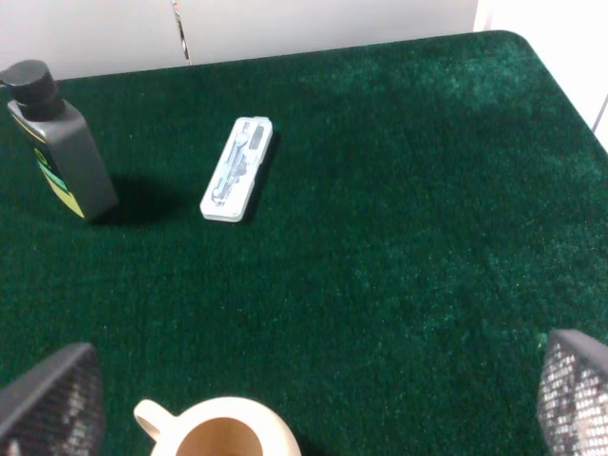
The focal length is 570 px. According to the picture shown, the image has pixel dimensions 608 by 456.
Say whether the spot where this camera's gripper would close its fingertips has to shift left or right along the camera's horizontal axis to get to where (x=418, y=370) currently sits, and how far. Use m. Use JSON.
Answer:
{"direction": "right", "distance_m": 0.077}

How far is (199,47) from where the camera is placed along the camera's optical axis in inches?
27.43

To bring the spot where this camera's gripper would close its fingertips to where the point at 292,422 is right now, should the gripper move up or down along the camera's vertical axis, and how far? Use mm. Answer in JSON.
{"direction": "down", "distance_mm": 95}

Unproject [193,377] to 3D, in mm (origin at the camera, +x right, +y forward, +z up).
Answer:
(-76, 405, -103)

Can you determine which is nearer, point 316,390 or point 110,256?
point 316,390

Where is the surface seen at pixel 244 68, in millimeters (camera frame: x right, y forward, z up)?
(-64, 647, 184)

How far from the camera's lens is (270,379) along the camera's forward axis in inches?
15.81

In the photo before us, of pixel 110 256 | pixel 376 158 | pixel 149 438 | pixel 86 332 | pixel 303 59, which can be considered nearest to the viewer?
pixel 149 438

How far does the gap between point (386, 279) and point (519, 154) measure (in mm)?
194

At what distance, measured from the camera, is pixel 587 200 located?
0.49 m

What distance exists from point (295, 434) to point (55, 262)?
24.9 cm

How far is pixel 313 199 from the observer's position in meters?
0.51

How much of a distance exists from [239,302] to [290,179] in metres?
0.14

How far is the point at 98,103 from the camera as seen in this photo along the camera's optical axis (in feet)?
2.03

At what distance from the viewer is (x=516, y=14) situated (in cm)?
69.3

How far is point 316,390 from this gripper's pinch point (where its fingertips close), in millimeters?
286

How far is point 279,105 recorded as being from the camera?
60.1 cm

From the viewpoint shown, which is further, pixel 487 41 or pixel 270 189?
pixel 487 41

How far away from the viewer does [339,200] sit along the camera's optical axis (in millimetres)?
509

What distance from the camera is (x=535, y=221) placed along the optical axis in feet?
1.58

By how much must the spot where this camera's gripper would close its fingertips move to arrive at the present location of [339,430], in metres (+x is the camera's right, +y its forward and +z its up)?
(0.020, 0.256, -0.099)

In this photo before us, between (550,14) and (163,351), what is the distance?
538 millimetres

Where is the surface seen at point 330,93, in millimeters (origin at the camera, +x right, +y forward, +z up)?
(30, 610, 147)

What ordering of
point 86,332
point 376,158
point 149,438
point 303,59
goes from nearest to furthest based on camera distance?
point 149,438 < point 86,332 < point 376,158 < point 303,59

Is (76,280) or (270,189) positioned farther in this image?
(270,189)

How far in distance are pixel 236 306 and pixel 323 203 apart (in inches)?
5.01
